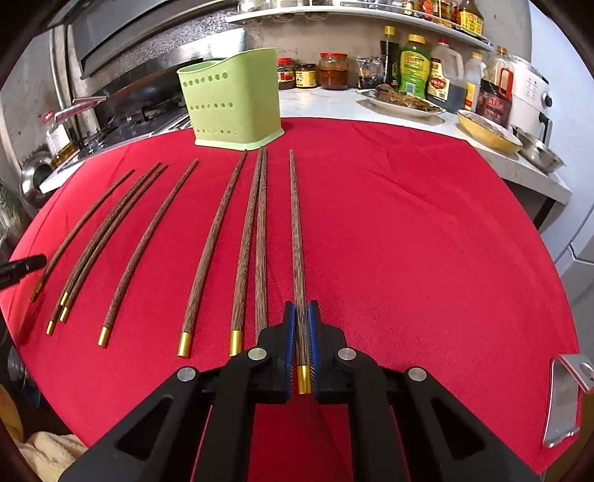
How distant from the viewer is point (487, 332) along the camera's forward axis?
4.33 inches

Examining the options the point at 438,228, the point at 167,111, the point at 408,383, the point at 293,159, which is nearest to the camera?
the point at 408,383

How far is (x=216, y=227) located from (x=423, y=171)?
23.2cm

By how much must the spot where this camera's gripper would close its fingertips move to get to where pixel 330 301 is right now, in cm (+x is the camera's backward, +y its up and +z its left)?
(-0.8, 0.7, -1.7)

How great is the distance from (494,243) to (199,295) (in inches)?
9.96

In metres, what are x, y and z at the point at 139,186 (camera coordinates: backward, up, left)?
(-0.247, 0.092, 0.220)

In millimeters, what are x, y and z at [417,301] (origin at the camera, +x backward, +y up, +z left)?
(-132, -31, -76)

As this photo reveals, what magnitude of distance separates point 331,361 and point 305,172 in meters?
0.20

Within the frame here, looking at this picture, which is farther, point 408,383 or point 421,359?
point 421,359

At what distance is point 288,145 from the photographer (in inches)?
10.92

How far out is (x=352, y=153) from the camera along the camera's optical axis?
25.6 cm

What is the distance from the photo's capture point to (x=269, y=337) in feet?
0.29

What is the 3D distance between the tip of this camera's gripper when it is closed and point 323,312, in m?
0.01

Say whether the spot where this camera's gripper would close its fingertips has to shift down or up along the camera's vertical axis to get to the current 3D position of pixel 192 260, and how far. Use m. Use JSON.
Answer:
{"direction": "up", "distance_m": 0.031}

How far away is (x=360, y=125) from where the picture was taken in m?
0.33

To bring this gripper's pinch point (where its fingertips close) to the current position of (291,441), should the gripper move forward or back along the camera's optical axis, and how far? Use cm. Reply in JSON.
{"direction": "back", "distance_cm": 4.4}

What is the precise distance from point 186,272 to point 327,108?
17.45 inches

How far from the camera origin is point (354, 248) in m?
0.16

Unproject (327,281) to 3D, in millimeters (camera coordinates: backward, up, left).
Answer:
(-146, -18, -18)

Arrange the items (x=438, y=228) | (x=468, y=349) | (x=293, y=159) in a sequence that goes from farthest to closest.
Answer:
(x=293, y=159), (x=438, y=228), (x=468, y=349)

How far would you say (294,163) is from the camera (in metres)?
0.24

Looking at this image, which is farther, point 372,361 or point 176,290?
point 176,290

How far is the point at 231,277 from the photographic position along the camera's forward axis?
15.2 centimetres

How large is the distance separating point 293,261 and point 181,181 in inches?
7.12

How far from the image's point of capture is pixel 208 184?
0.752 feet

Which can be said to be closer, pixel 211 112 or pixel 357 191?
pixel 357 191

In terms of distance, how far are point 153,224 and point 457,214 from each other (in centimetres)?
29.5
